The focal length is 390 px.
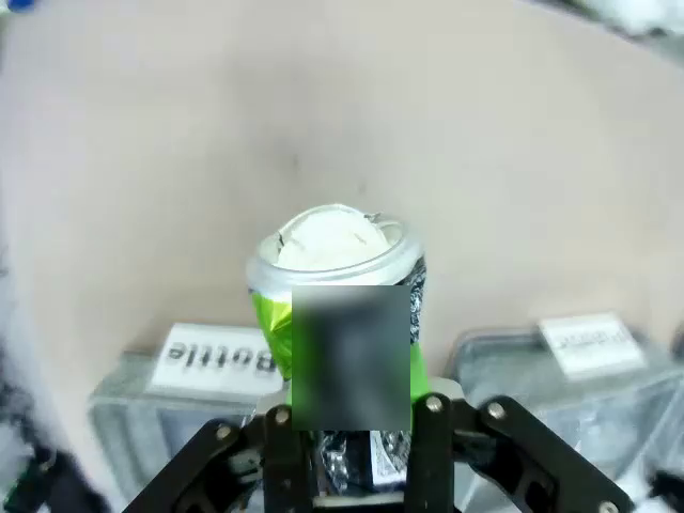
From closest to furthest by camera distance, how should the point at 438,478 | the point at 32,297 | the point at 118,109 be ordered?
the point at 438,478, the point at 118,109, the point at 32,297

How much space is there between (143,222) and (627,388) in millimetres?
469

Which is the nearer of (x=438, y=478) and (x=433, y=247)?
(x=438, y=478)

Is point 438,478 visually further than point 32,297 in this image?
No

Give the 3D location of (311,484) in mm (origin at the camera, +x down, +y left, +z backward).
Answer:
(53, 7, -83)

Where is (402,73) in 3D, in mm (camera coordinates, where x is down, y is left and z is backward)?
(-150, -48, -281)

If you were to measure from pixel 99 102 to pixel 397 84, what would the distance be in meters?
0.252

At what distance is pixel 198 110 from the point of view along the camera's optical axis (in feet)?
0.918

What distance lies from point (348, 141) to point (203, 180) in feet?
0.399

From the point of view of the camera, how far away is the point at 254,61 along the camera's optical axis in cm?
27.0

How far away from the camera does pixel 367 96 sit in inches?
11.26

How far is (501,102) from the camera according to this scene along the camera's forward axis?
29.2 centimetres

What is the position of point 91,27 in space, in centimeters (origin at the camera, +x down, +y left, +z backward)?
(-20.7, 22.0, -24.4)

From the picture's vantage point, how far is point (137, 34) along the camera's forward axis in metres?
0.252

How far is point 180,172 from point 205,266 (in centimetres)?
8.4

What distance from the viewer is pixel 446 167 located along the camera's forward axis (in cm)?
30.8

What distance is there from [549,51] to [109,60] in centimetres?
38.6

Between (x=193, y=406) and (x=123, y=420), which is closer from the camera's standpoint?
(x=193, y=406)

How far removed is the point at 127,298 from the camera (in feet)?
1.074

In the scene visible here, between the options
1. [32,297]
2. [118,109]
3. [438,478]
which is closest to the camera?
[438,478]

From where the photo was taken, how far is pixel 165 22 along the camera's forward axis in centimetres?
25.2

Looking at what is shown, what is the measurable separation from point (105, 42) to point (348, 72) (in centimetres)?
21.4

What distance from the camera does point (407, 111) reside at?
291mm
